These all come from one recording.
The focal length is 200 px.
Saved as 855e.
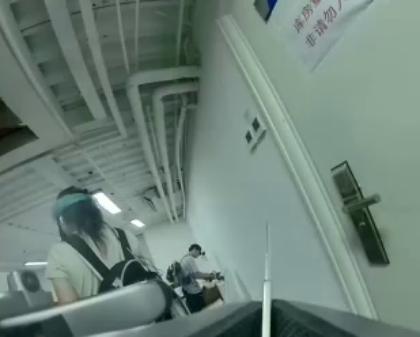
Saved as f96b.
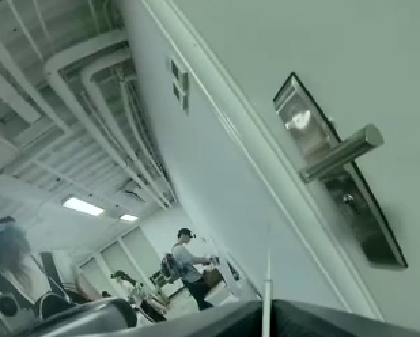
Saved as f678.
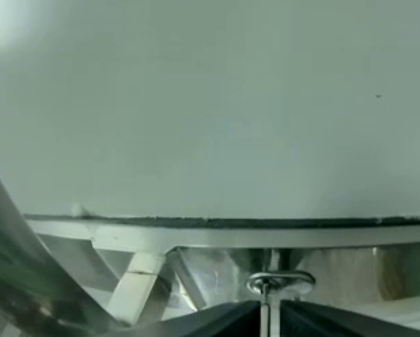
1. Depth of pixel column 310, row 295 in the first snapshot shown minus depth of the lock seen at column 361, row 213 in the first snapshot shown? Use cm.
Roughly 37.6 centimetres.
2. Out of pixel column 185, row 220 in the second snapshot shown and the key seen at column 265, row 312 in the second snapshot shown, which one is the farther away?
Pixel column 185, row 220 in the second snapshot shown.
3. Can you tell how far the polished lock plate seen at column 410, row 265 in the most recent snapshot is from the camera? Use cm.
Roughly 6.7 centimetres.
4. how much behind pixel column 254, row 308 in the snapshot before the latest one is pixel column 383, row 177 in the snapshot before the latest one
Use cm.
Roughly 10.4 centimetres.
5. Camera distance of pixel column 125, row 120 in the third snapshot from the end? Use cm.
Roughly 201.6 centimetres.
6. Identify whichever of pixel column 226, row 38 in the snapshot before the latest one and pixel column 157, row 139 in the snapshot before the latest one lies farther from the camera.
Pixel column 157, row 139 in the snapshot before the latest one.
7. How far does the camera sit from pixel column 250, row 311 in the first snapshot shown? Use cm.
Roughly 8.4 centimetres.
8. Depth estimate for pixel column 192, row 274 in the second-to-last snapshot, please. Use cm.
Roughly 254.5 centimetres.
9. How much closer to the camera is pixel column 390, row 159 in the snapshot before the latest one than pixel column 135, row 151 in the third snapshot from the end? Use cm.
248.9 centimetres.
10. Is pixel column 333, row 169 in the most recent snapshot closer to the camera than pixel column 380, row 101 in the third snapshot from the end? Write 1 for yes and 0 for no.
1
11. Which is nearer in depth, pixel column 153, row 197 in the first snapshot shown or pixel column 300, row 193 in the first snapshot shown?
Pixel column 300, row 193 in the first snapshot shown.
